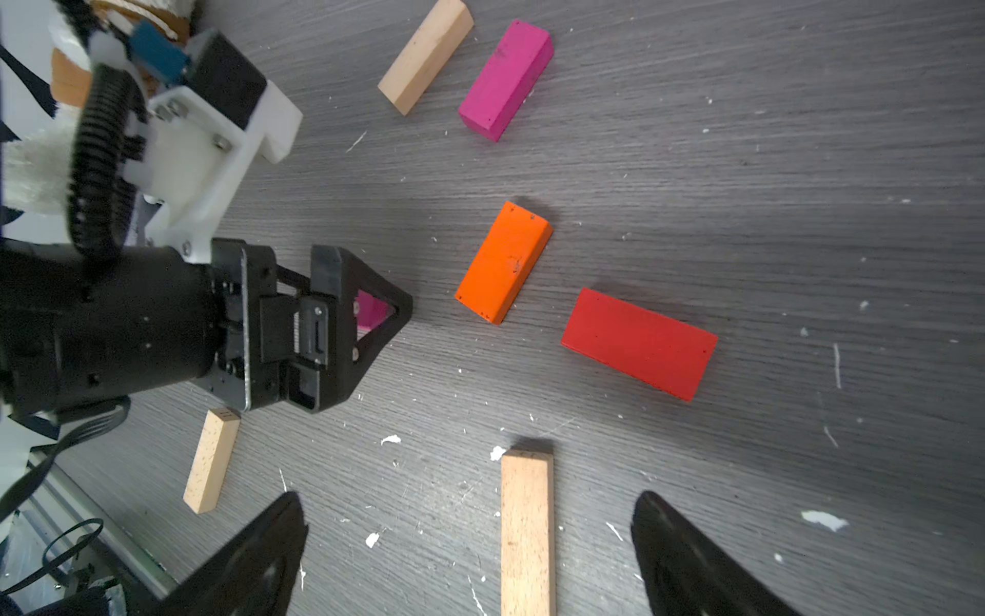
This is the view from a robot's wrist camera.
Euclidean distance to the magenta block at (525, 50) from fingertips = 9 in
depth of the orange block at (521, 232) = 7 in
the red block at (637, 341) lateral offset from the gripper axis = 3 in to the right
the red block at (637, 341) offset from fingertips along pointing direction = 3 in
Image vertical correction to aim the fingers at the orange block at (521, 232) = Up
the orange block at (521, 232) side relative to gripper (left/right) = Right
